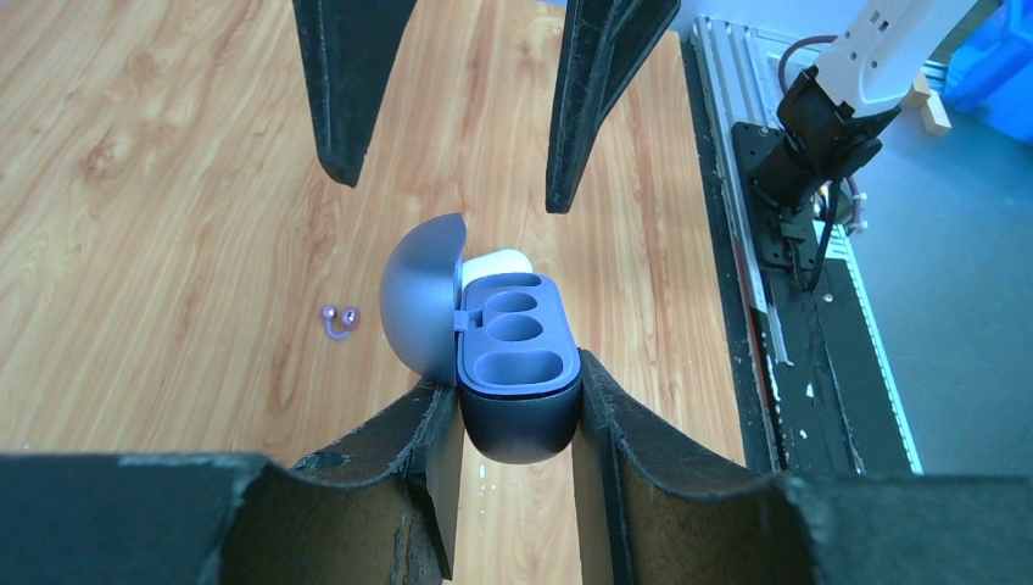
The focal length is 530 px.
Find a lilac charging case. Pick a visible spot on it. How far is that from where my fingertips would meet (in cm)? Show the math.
Where the fingertips would meet: at (521, 359), depth ≈ 14.9 cm
Lilac charging case: at (483, 338), depth ≈ 11.6 cm
Ahead = object depth − fingertip depth = 11.6 − 14.9 = -3.3 cm
Right of the fingertips ≈ -0.8 cm
Down from the fingertips ≈ -0.8 cm
Straight-line distance = √(ahead² + right² + down²) = √((-3.3)² + (-0.8)² + (-0.8)²) = 3.5 cm
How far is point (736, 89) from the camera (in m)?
0.664
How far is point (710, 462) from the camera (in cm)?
7.5
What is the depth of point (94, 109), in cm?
45.8
